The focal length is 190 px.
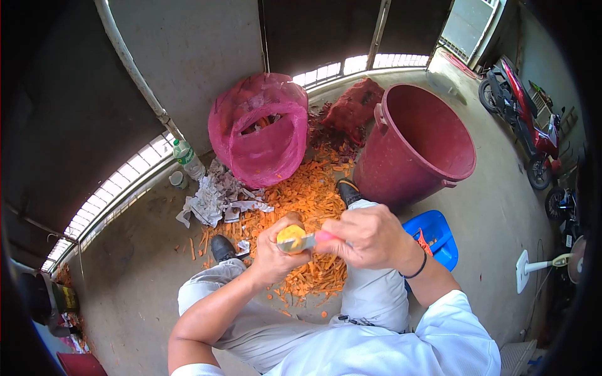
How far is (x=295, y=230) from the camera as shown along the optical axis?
0.27 meters

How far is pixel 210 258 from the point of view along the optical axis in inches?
33.08

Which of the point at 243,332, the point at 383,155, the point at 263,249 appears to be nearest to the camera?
the point at 263,249

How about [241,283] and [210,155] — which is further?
[210,155]

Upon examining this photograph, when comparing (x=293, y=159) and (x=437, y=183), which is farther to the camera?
(x=293, y=159)

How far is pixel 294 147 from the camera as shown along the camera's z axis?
0.73 meters

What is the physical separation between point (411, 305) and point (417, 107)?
0.85 m

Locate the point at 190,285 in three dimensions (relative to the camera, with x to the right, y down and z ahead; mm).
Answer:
(-248, 217, 355)

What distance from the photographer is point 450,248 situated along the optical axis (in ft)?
1.81

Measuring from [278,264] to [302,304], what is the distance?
653mm

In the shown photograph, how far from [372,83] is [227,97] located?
1.05 metres

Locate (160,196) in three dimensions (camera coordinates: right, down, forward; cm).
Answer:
(-83.5, 3.6, 95.1)

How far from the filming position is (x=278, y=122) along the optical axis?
0.72 metres

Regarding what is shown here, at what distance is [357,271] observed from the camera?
1.359ft

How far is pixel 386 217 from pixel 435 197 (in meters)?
1.04

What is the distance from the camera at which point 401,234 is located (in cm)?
25.1

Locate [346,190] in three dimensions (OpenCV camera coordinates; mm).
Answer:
(233, -1, 910)

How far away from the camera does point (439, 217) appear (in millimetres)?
593

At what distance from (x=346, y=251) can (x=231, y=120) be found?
2.239ft

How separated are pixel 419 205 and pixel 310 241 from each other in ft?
3.29

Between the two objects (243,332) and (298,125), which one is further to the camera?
(298,125)

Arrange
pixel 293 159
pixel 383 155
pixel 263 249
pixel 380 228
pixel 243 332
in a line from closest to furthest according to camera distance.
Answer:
pixel 380 228, pixel 263 249, pixel 243 332, pixel 383 155, pixel 293 159

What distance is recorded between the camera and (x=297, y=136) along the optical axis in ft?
2.27
